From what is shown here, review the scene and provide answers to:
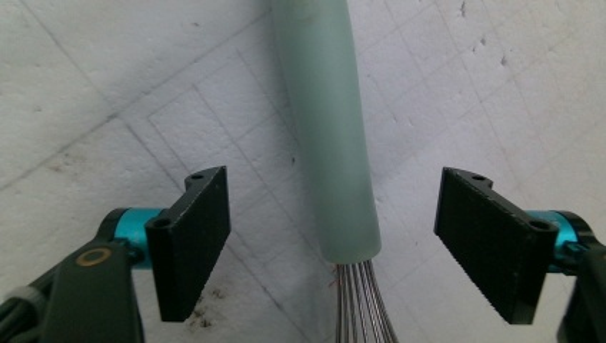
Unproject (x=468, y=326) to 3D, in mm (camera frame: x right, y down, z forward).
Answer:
(84, 79, 156)

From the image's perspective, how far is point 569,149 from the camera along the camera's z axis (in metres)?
0.15

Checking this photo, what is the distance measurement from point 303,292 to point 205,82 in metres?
0.09

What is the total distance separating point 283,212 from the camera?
123mm

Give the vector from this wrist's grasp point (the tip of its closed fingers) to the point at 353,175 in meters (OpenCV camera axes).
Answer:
(0.007, -0.006, -0.010)

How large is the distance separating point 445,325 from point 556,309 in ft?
0.23

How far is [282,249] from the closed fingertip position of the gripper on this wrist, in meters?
0.03

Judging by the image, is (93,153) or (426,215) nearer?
(93,153)

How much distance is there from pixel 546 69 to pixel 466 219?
0.352ft

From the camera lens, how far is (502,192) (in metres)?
0.15

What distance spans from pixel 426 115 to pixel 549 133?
0.07 meters

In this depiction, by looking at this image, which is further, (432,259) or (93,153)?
(432,259)

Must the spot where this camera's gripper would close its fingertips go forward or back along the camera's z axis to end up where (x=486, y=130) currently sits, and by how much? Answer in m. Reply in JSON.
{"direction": "forward", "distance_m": 0.026}

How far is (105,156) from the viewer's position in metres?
0.10

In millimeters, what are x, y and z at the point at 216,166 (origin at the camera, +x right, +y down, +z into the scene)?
(-32, -2, 114)

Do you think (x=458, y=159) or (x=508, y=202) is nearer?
(x=508, y=202)

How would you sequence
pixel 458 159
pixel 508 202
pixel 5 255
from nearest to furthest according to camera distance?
pixel 508 202
pixel 5 255
pixel 458 159

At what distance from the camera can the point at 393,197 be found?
134mm

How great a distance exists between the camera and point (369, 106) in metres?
0.12

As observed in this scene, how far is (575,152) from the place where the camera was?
6.04 inches

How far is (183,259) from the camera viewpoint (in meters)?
0.07

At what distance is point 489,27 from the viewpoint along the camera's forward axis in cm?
13.1

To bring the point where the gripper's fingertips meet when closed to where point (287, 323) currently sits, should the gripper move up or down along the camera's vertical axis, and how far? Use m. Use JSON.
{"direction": "down", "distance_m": 0.057}

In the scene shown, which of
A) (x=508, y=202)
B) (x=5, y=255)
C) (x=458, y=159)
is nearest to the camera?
(x=508, y=202)

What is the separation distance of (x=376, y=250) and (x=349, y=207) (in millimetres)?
19

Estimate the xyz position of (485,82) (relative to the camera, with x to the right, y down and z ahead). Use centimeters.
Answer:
(8.0, -3.9, 13.5)

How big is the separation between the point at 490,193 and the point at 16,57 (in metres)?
0.14
